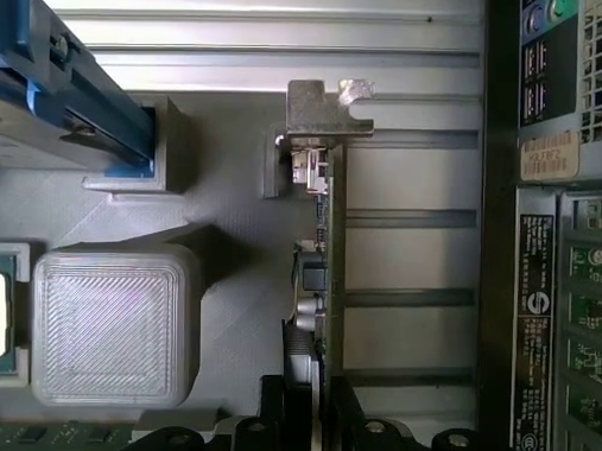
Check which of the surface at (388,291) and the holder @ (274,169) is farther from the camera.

the surface at (388,291)

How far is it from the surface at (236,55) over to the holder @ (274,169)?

It's about 83 mm.

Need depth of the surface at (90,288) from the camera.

It's 79 mm away.

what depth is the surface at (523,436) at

224 mm, roughly.

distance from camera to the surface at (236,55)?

About 225 mm from the camera.

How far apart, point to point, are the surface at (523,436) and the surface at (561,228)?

Just about 97 mm.

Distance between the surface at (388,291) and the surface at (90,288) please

Around 178 mm.

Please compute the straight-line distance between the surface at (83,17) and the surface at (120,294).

It's about 194 mm.

